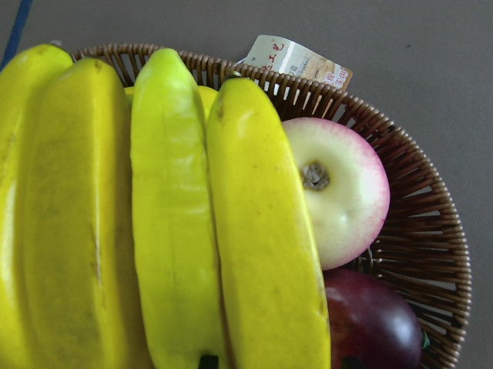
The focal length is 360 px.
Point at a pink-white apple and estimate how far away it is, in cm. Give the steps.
Location: (339, 185)
Edge pixels: (327, 121), (362, 252)
Size in pixels = √((362 − 327)² + (252 − 121)²) = 136 px
Actual size ≈ 6.7 cm
Distance = focal length × actual size ÷ size in pixels = 360 × 6.7 ÷ 136 = 17.7 cm
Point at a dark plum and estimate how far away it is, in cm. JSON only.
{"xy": [370, 323], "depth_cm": 17.2}
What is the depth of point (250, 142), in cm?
12.5
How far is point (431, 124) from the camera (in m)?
0.238
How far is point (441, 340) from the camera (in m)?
0.187
